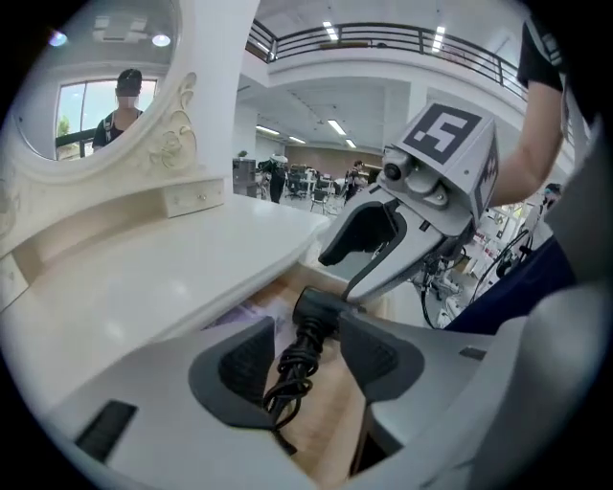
[request] Camera distance of pixel (320, 114)?
[reply] 3.214 m.
[request] Depth estimate for pixel (224, 121), please.
[reply] 0.394 m.
[request] Between pixel (422, 137) and pixel (320, 114), how far is it?
[reply] 4.692 m.
[request] What's the distance to pixel (422, 137) from the camera position?
[reply] 0.085 m.
[request] Tell me the distance from the viewpoint to pixel (203, 175).
[reply] 0.302 m.
[request] Looking at this photo, what's the depth of pixel (206, 191)?
[reply] 0.325 m.
[request] Camera distance of pixel (335, 232)?
[reply] 0.157 m.
[request] dist pixel (203, 175) to pixel (224, 121)?
[reply] 0.295 m.
